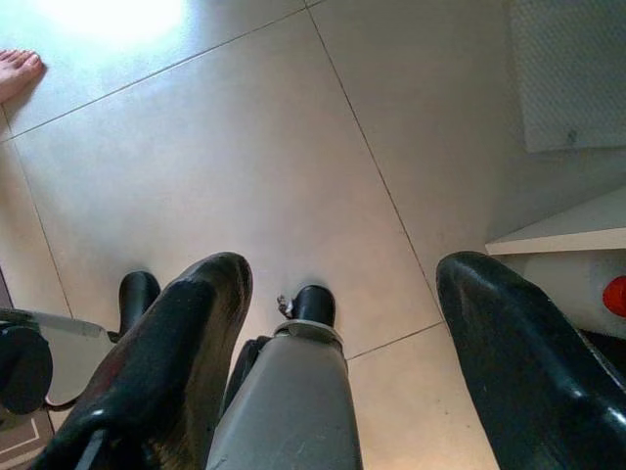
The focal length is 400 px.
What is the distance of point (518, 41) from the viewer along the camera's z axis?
0.637 metres

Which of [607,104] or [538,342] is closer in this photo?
[538,342]

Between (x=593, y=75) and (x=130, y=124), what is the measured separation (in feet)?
2.522

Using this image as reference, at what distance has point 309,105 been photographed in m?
0.661

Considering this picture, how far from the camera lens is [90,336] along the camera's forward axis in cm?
42.9

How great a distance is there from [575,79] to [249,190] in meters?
0.556

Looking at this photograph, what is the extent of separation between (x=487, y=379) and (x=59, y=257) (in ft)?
2.494

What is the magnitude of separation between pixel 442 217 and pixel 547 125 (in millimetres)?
222

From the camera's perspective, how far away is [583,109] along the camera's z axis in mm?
627

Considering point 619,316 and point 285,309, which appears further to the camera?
point 285,309

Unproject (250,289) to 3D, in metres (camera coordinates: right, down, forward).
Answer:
(-0.017, 0.016, 0.110)

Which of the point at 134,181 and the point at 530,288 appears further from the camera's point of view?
the point at 134,181

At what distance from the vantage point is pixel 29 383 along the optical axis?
331 millimetres

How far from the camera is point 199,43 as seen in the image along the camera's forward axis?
681 mm

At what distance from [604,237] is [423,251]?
289mm

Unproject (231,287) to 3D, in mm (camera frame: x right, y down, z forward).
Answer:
(-17, 12, 85)

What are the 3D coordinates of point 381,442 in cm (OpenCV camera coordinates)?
(11.6, 34.5, 65.1)

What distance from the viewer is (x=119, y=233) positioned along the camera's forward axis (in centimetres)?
67.1

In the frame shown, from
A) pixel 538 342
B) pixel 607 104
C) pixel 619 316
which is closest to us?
pixel 538 342

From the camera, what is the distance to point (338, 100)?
658mm

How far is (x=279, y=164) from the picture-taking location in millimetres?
661

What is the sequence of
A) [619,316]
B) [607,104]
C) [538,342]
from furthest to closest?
[607,104] → [619,316] → [538,342]

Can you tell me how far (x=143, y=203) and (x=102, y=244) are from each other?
99 mm
